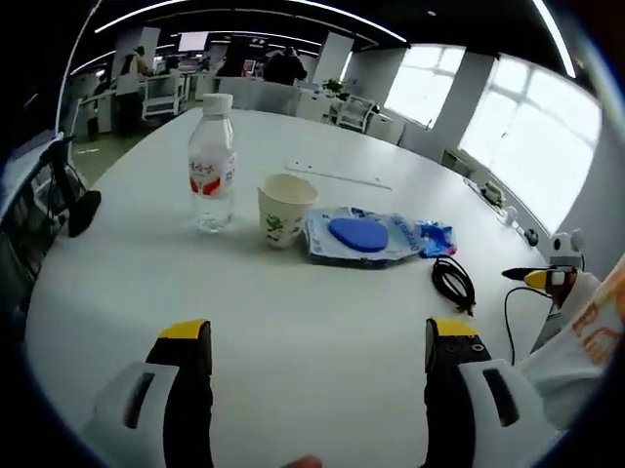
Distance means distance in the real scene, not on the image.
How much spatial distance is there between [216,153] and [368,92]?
5463 mm

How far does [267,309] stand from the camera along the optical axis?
0.668 ft

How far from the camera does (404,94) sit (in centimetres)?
312.9

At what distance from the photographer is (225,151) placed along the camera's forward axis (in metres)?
0.191

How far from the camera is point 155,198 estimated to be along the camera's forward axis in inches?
10.32

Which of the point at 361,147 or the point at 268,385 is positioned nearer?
the point at 268,385

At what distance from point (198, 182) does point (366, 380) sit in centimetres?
28.0

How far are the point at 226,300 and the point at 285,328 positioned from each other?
0.069 m

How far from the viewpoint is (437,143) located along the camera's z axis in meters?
1.376

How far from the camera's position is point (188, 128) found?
508mm

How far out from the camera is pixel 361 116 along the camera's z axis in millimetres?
2926

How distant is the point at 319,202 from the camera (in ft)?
1.257

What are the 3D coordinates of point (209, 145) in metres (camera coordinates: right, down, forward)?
(-0.112, -0.088, 0.178)

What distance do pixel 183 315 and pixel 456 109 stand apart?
3421mm

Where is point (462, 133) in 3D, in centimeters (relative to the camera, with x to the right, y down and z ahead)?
(196.7, -135.2, 207.7)

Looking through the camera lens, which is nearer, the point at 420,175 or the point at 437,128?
the point at 420,175

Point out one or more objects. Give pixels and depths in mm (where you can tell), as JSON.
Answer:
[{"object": "paper cup", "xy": [285, 209], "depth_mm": 224}, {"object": "coiled black cable", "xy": [454, 283]}, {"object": "water bottle", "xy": [212, 161]}, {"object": "small blue packet", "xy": [436, 236], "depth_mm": 399}, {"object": "thin white strip", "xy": [337, 175], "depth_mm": 492}, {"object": "white table", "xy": [293, 302], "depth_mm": 219}]

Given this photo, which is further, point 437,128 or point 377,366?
point 437,128
